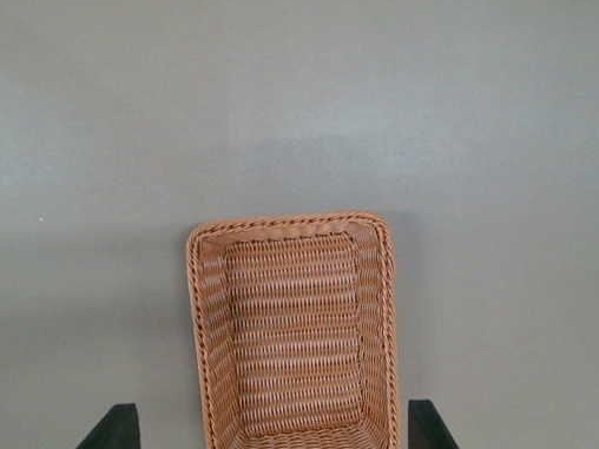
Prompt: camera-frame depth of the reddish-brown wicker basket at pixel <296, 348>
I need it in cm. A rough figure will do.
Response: 61 cm

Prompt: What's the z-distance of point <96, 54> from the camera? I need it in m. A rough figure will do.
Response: 0.58 m

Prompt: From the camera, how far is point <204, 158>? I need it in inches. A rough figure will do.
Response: 23 in

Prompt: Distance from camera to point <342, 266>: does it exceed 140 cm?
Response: Nope

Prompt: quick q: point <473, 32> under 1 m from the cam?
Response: Yep

